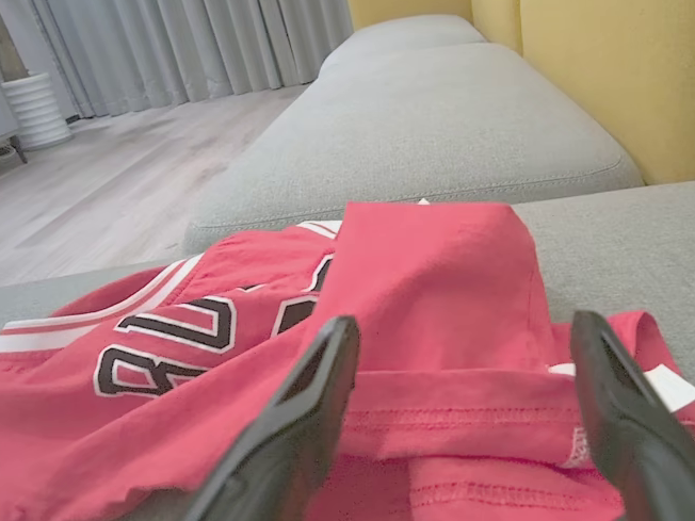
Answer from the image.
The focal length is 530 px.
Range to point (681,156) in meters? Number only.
0.521
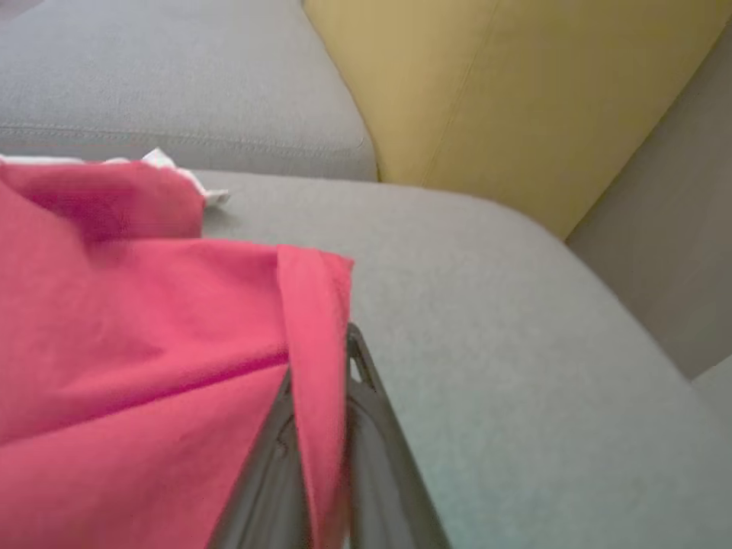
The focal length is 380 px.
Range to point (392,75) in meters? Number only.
0.534
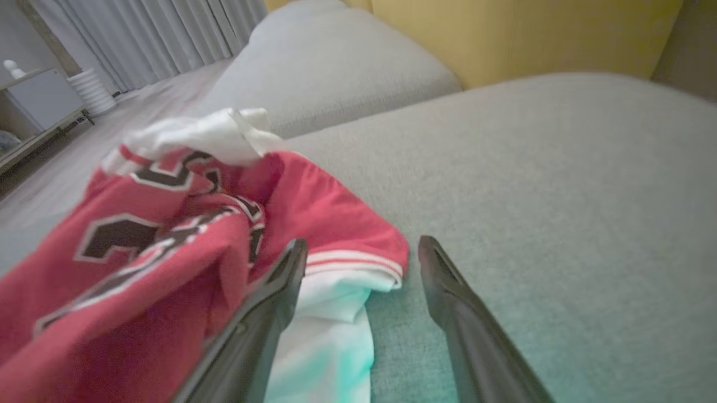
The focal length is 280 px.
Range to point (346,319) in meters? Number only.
0.130
